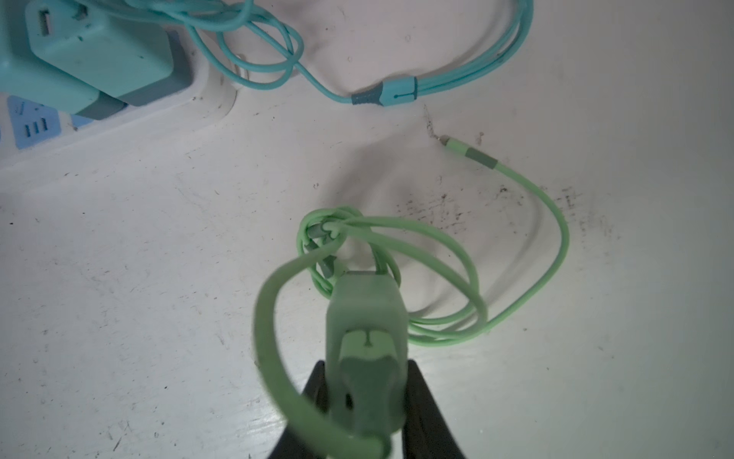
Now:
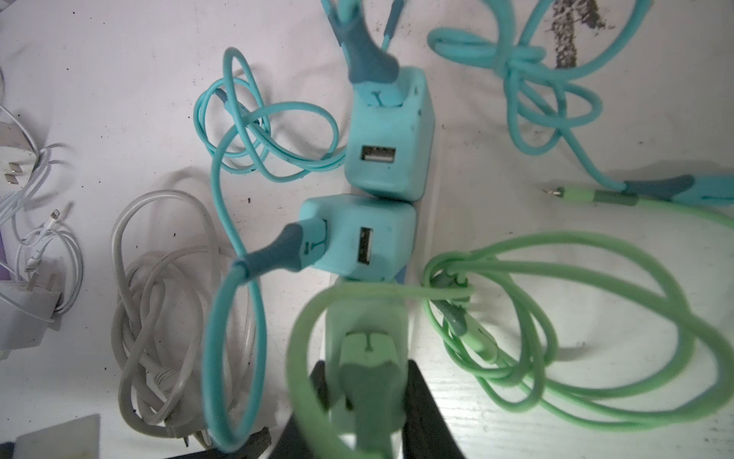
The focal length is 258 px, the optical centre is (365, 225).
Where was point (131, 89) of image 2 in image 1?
out of view
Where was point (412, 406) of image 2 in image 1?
on the gripper
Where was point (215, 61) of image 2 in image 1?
out of view
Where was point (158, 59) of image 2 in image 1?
out of view
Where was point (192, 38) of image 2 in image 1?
out of view
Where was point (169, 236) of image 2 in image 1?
out of view
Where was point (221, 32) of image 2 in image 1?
out of view
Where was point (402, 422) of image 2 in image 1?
on the gripper
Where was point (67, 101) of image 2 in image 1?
out of view
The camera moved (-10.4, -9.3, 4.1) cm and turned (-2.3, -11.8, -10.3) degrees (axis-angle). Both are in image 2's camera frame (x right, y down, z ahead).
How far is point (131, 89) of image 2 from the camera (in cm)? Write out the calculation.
Match in image 1: out of view, so can't triangulate
Depth by eye ~ 23.5 cm
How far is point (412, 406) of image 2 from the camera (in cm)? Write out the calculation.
Match in image 1: it moves with the camera, so can't triangulate
Depth by eye ~ 7.0 cm
